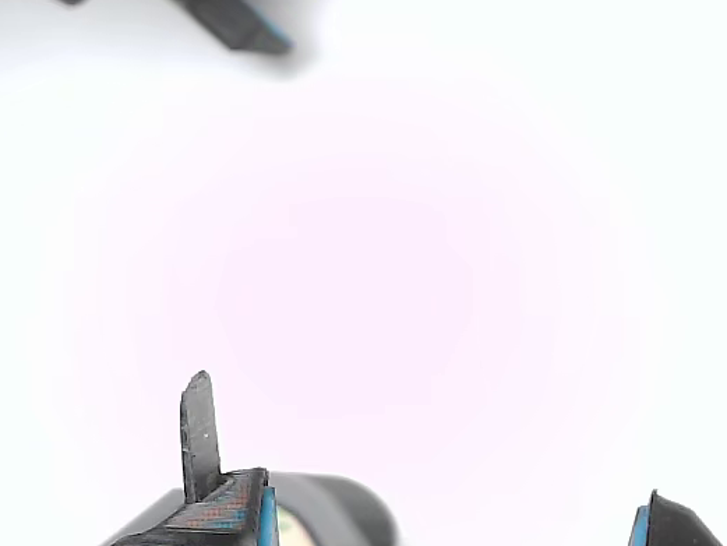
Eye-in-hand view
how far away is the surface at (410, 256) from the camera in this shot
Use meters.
0.346 meters

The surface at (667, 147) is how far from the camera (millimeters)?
321 millimeters

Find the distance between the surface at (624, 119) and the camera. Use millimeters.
328 millimeters

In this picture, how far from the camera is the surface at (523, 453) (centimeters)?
31.8 centimeters

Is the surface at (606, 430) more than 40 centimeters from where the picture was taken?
no

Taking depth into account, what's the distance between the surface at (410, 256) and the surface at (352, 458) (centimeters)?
7.5 centimeters

